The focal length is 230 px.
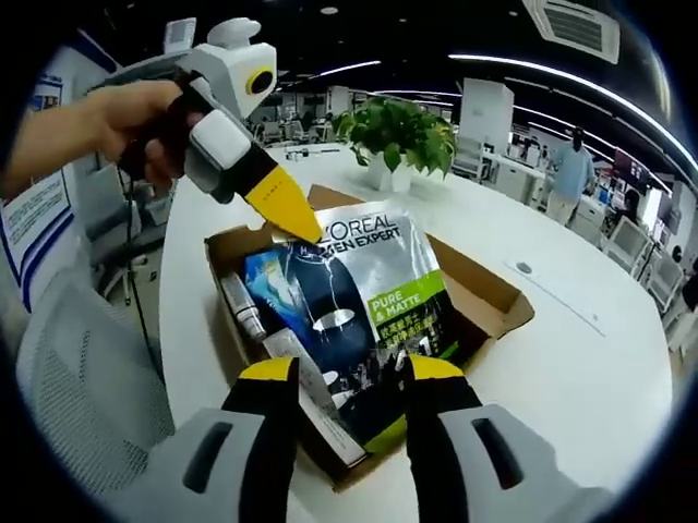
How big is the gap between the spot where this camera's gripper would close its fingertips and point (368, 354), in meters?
0.003

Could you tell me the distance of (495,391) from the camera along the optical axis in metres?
0.183

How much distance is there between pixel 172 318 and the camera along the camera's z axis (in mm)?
244

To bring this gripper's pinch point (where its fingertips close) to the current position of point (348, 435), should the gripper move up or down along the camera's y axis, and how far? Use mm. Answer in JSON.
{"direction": "down", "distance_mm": 55}

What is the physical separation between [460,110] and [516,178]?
3.320 m

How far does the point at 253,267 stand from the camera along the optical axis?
0.290 metres

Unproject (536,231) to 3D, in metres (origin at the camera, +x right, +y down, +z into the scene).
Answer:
(0.576, -0.081, 0.537)

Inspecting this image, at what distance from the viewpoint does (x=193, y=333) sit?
0.231m

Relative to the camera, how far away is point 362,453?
0.100 meters

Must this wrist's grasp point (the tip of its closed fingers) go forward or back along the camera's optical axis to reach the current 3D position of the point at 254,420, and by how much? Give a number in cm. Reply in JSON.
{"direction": "back", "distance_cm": 7.2}

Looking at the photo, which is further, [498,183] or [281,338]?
[498,183]

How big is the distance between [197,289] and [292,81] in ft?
23.354

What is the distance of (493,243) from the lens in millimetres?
452

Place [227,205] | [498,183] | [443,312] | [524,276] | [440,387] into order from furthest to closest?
[498,183]
[227,205]
[524,276]
[443,312]
[440,387]

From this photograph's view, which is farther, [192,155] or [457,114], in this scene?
[457,114]

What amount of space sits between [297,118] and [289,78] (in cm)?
134.9

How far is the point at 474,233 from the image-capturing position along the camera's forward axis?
1.592ft

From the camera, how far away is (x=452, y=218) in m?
0.547

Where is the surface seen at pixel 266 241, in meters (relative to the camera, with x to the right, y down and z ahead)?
(-0.117, -0.023, 0.306)

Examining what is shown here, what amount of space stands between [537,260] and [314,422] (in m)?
0.544

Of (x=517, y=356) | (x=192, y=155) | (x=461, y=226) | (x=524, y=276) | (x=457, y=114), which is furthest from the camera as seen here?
(x=457, y=114)

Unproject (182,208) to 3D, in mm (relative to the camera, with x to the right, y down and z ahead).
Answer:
(-522, -153, 567)

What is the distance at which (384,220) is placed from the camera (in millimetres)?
149

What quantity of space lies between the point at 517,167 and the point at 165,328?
337.0 cm

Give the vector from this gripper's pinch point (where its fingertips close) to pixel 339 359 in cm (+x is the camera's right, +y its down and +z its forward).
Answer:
(-1.7, 0.3, -0.4)

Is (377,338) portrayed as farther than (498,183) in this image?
No

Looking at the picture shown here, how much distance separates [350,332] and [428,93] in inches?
271.08
